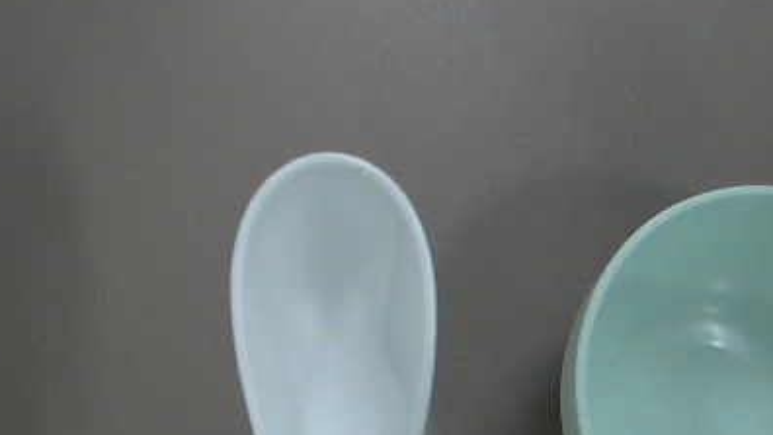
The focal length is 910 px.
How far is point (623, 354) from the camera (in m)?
0.296
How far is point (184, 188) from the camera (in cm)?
31.6
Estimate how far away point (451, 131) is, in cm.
33.3
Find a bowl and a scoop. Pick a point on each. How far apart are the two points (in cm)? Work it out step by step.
Bowl: at (734, 365), depth ≈ 30.2 cm
Scoop: at (330, 277), depth ≈ 19.0 cm
Offset across the image ≈ 14.8 cm
Depth offset = 30.2 - 19.0 = 11.2 cm
Distance = sqrt(offset across the image^2 + depth offset^2) = sqrt(14.8^2 + 11.2^2) = 18.6 cm
